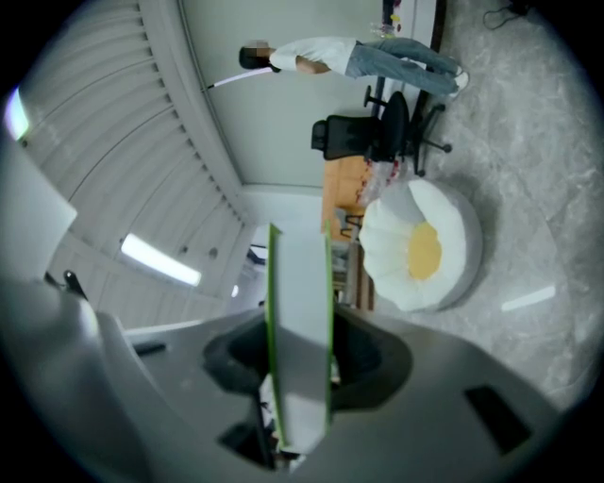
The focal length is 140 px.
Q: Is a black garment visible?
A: nope
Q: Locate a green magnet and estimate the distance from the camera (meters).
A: not visible
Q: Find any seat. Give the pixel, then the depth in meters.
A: (420, 247), 0.8 metres
